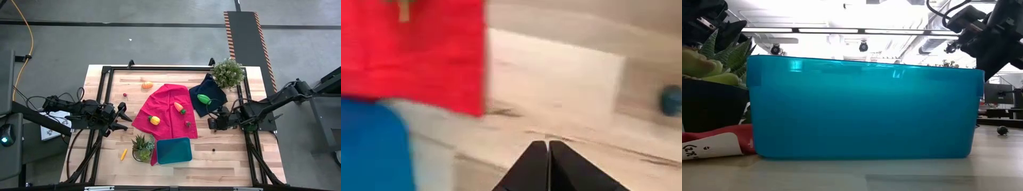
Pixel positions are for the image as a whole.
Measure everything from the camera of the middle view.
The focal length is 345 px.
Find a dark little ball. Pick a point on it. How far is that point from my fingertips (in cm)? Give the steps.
Where the fingertips would meet: pixel (550, 154), depth ≈ 10.9 cm
Dark little ball: pixel (671, 100), depth ≈ 17.3 cm
Forward = object depth - fingertip depth = 17.3 - 10.9 = 6.4 cm
Right of the fingertips ≈ 6.7 cm
Down from the fingertips ≈ -1.6 cm
Straight-line distance = sqrt(forward^2 + right^2 + down^2) = sqrt(6.4^2 + 6.7^2 + (-1.6)^2) = 9.4 cm
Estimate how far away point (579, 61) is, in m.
0.193
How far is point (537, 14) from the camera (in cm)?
19.6
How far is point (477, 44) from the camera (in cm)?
21.5
